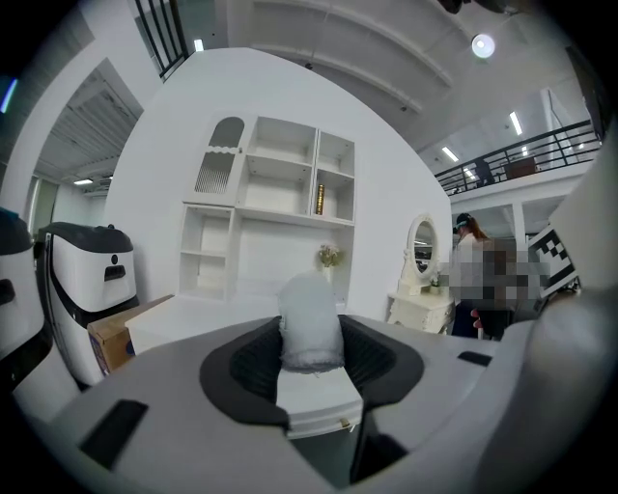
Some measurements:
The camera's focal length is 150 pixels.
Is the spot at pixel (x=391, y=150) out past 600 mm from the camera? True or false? true
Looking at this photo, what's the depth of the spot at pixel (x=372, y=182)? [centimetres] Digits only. 120.4
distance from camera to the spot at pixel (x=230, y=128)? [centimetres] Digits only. 66.1
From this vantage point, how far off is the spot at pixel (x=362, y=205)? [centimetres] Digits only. 116.9
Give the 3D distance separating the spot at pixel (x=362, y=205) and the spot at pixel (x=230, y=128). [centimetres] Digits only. 110.7
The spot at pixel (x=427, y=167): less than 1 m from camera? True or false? false
